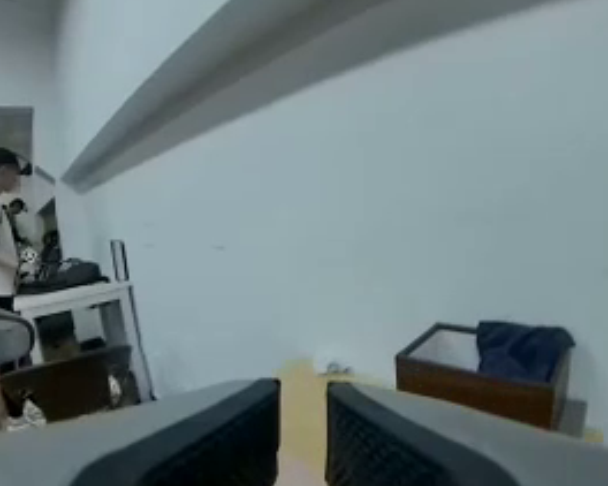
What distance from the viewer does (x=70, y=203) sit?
2645mm

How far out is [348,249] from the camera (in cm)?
65.5

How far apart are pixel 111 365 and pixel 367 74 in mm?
1240

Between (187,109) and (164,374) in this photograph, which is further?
(164,374)

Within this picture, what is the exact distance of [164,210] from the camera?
1266mm

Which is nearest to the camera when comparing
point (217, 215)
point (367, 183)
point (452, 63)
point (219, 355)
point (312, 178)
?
point (452, 63)

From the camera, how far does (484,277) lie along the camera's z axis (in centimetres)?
47.7

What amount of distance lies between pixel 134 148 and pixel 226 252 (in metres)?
0.846

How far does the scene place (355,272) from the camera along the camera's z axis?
65.4 cm

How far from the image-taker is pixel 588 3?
0.997 feet

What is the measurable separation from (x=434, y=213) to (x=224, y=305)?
71.4cm

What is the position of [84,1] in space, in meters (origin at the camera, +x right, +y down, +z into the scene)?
(-1.186, -1.268, 1.424)

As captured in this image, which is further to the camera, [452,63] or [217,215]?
[217,215]

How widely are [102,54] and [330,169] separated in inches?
46.89

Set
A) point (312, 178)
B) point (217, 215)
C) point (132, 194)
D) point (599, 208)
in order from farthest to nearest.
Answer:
point (132, 194), point (217, 215), point (312, 178), point (599, 208)

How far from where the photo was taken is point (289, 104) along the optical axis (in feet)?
2.323

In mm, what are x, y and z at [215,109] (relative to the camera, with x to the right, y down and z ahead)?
(-250, -373, 917)

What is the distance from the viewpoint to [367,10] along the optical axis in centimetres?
53.2

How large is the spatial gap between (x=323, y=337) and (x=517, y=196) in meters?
0.480

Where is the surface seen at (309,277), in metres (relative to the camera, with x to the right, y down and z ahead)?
(0.012, 0.074, 0.745)

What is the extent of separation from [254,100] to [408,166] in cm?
44.5

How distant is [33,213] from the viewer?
3581 mm

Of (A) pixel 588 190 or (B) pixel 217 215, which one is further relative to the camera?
(B) pixel 217 215
